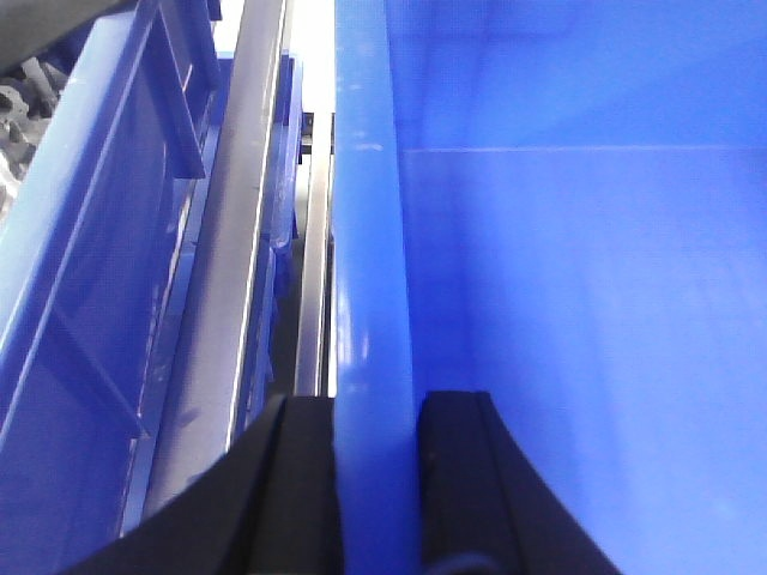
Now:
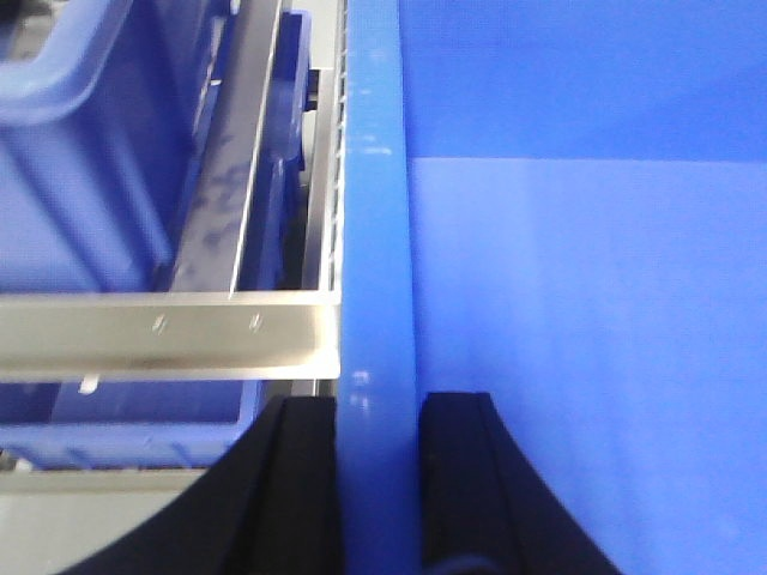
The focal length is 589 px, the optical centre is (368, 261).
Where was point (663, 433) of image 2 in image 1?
[652, 404]
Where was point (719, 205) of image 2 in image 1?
[707, 177]
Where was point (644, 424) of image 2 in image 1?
[633, 396]
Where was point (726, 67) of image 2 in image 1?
[713, 36]
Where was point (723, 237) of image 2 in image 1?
[710, 209]
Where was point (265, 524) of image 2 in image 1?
on the gripper
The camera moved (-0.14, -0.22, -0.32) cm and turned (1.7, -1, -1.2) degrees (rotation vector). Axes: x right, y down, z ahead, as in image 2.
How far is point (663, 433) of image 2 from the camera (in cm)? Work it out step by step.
Same point in image 1: (652, 404)
Lens distortion: small
Without the rotation = (652, 404) rotated by (-1.7, 1, 1.2) degrees = (664, 430)
Parallax in y = 430 - 433 = -3 px, too small to triangulate
Depth by eye ≈ 27.2 cm
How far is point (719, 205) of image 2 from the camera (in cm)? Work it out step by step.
Same point in image 1: (707, 177)
Lens distortion: small
Without the rotation = (707, 177) rotated by (-1.7, 1, 1.2) degrees = (721, 201)
Parallax in y = 201 - 205 = -4 px, too small to triangulate
Depth by eye ≈ 33.7 cm
